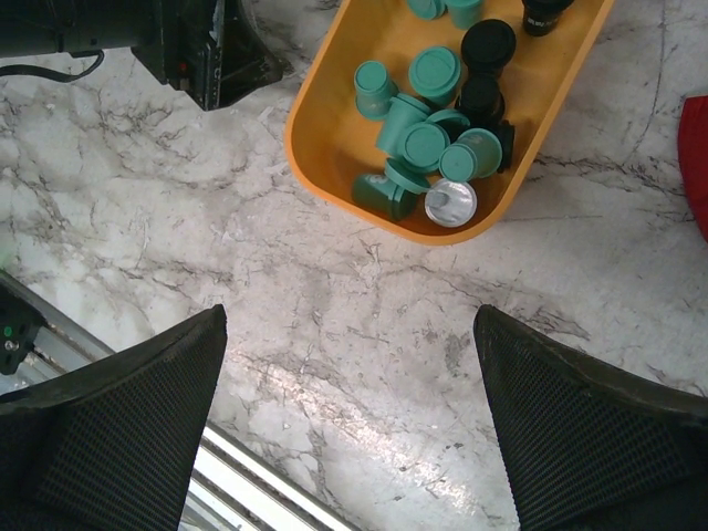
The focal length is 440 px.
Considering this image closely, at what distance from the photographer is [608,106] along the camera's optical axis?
31.1 centimetres

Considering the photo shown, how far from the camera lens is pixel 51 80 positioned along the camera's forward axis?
0.454 meters

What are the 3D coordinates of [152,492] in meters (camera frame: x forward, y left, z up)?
(0.095, 0.045, -0.050)

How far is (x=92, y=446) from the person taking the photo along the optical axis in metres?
0.073

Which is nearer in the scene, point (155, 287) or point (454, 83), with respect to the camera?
point (454, 83)

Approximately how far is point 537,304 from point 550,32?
20.4 centimetres

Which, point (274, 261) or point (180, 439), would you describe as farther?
point (274, 261)

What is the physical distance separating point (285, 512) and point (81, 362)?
24.8 centimetres

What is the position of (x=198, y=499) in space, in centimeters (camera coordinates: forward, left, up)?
(37.7, 13.8, -20.3)

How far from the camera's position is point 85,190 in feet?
1.430

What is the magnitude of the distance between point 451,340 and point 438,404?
0.050 m

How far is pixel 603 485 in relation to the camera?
73 mm

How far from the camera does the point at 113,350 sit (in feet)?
1.360

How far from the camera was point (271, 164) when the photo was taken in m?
0.380

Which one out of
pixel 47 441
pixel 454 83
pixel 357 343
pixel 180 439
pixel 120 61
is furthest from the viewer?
pixel 120 61

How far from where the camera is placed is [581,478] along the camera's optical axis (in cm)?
8.0

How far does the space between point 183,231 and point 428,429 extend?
27.5 cm

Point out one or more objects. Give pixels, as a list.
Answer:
- basket [328,184]
